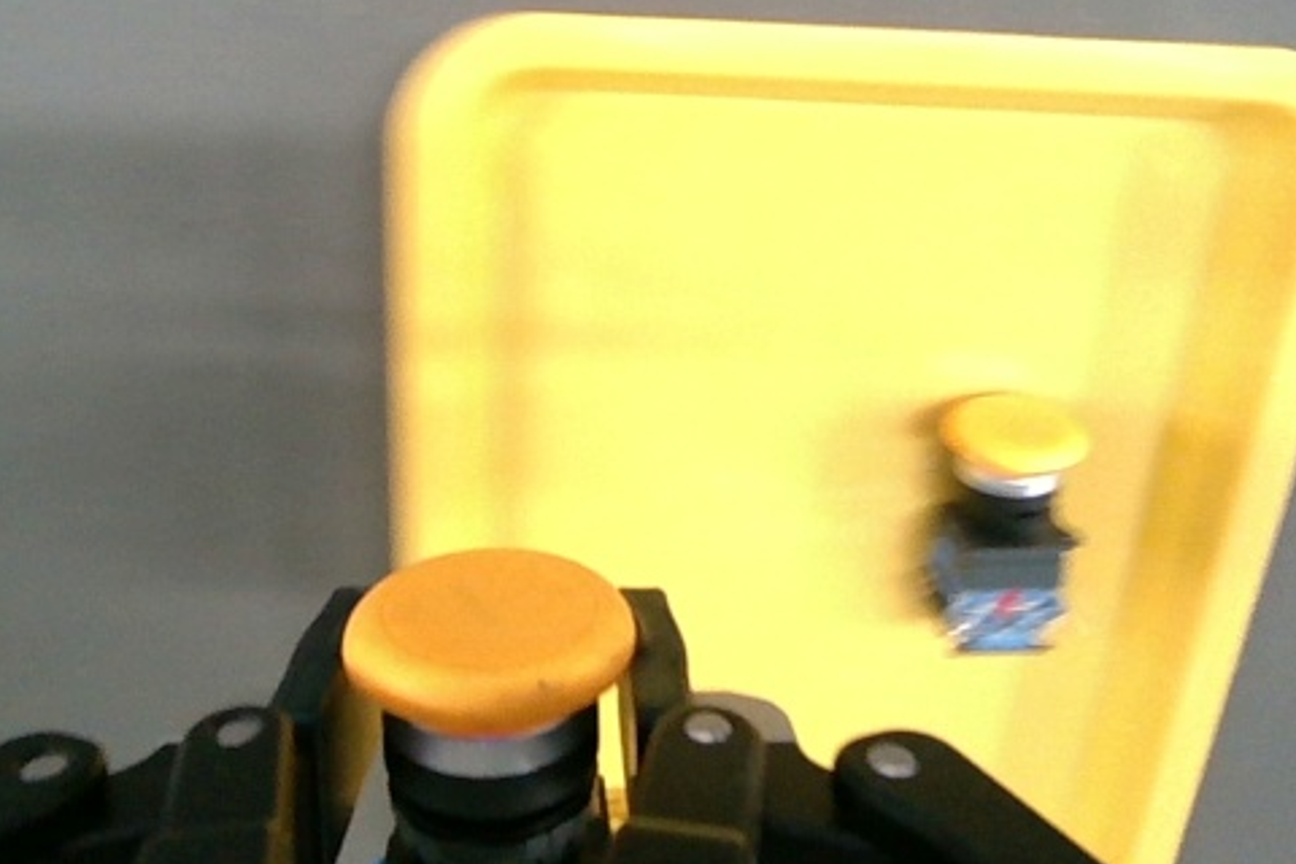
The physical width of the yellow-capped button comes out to 3.8 centimeters.
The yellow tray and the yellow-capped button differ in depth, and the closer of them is the yellow-capped button.
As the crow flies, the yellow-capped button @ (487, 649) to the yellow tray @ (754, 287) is 21.1 centimeters.
